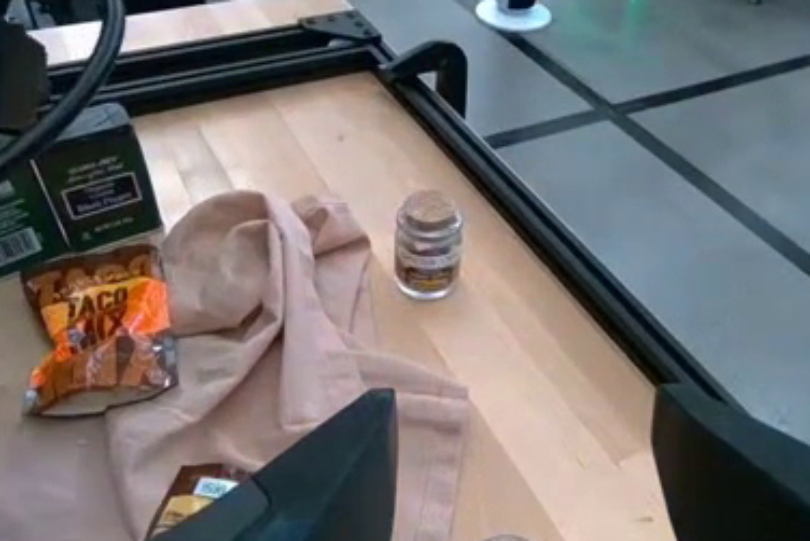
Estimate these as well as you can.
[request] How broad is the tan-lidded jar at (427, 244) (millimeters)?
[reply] Close to 40 mm.
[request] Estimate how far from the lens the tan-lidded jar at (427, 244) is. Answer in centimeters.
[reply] Its depth is about 41.7 cm.
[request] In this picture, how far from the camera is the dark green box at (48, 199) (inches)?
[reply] The dark green box at (48, 199) sits about 16.5 in away.
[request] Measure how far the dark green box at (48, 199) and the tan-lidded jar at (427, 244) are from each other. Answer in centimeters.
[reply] approx 23.0 cm
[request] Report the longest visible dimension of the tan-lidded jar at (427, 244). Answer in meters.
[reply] 0.067 m or so.
